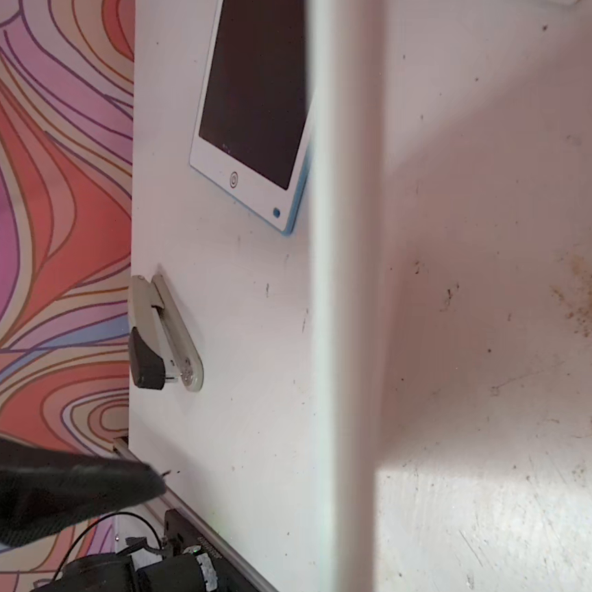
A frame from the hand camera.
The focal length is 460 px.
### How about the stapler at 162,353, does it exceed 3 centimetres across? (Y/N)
Y

